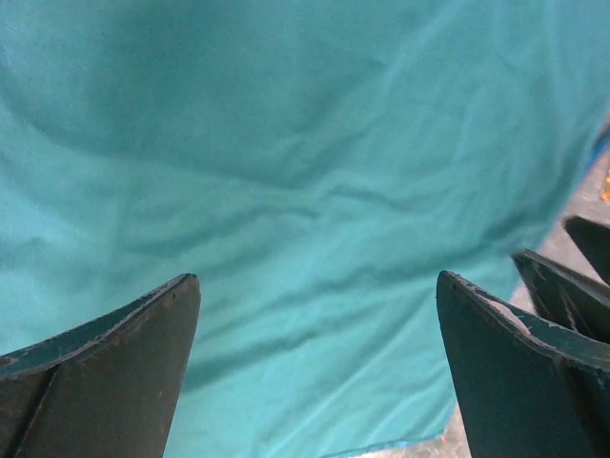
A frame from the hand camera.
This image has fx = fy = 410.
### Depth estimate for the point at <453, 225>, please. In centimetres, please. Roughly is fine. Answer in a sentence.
The range from the camera to the point at <453, 225> is 31 cm.

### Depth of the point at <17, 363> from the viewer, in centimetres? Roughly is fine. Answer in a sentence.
The z-distance from the camera to the point at <17, 363> is 8 cm.

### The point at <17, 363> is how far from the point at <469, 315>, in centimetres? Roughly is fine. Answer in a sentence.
A straight line from the point at <469, 315> to the point at <17, 363> would be 11 cm long.

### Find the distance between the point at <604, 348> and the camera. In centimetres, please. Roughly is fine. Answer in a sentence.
The point at <604, 348> lies at roughly 8 cm from the camera.

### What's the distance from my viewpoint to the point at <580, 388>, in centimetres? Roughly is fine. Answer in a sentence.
The z-distance from the camera to the point at <580, 388> is 6 cm.

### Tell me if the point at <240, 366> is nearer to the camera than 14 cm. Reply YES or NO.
NO

